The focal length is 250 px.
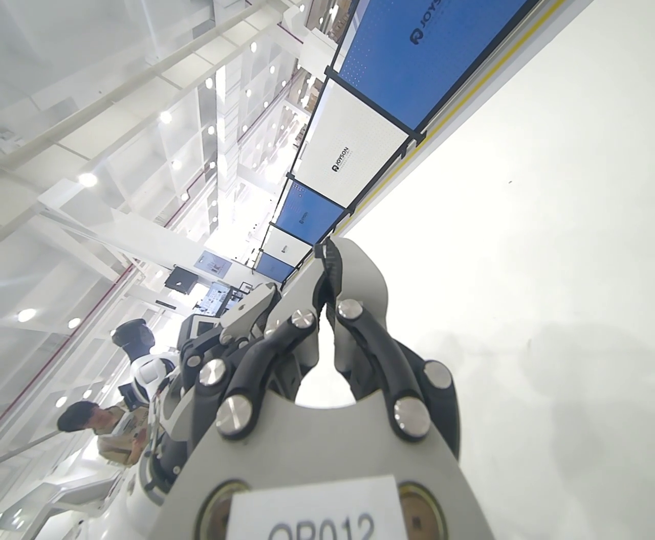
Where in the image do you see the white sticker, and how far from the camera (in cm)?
(312, 503), 4.7 cm

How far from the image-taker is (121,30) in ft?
10.726

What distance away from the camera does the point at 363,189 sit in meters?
2.960

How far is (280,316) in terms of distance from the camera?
3.78 inches

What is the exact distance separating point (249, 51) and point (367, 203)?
16.796ft

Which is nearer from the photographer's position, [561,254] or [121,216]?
[561,254]

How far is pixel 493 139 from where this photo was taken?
31.1 cm

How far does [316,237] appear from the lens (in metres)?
3.925

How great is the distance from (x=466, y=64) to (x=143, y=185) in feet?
17.999

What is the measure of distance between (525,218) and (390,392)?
0.241 meters

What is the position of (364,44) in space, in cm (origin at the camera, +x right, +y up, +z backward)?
(25.6, 171.4, -183.5)

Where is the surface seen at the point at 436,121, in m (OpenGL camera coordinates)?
(0.937, 1.237, -2.086)

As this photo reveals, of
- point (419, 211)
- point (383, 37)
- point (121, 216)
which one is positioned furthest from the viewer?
point (121, 216)

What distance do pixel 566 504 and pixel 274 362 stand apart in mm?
174

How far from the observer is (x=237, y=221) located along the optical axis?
6.220m

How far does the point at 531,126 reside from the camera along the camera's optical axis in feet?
0.861

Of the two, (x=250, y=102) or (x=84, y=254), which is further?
(x=250, y=102)

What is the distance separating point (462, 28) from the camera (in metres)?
1.591
